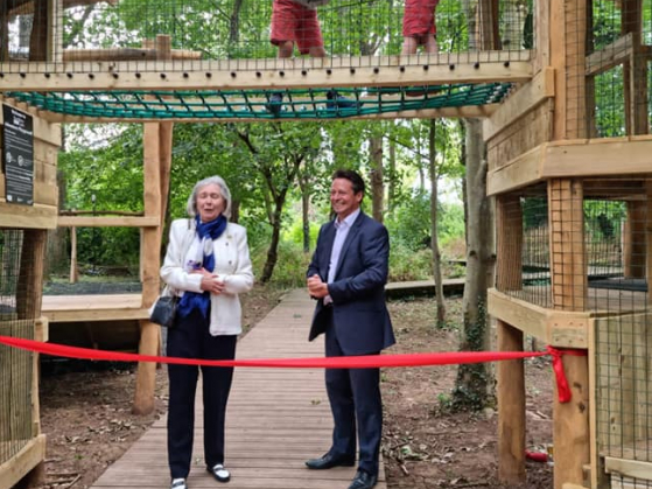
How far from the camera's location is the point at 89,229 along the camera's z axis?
56.2 feet

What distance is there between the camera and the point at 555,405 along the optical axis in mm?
3482

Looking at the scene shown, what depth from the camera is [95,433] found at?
6.00 meters

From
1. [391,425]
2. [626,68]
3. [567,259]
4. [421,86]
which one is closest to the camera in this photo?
[567,259]

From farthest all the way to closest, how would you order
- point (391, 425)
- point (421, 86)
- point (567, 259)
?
1. point (391, 425)
2. point (421, 86)
3. point (567, 259)

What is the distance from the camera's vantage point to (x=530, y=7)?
604 cm

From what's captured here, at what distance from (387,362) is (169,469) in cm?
164

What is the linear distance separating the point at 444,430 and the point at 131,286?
479 cm

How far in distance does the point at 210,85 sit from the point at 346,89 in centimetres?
101

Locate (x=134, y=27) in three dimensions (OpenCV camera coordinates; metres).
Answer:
(-1.55, -1.76, 4.93)

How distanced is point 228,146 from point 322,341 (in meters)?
5.14

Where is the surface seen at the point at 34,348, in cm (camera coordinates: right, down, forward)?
(-178, 63, 377)

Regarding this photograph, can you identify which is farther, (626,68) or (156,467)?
(626,68)

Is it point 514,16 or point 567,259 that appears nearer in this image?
point 567,259

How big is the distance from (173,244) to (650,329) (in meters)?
2.76

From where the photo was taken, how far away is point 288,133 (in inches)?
447

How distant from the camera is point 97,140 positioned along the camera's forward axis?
15.1 m

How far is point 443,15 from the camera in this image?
7.41 metres

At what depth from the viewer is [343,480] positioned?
3.95 meters

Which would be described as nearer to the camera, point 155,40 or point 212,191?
point 212,191

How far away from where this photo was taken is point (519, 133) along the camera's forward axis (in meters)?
3.94

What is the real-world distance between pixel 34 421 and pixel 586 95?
4236 mm

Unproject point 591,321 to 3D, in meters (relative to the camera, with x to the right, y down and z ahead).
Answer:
(1.36, 0.39, 3.29)
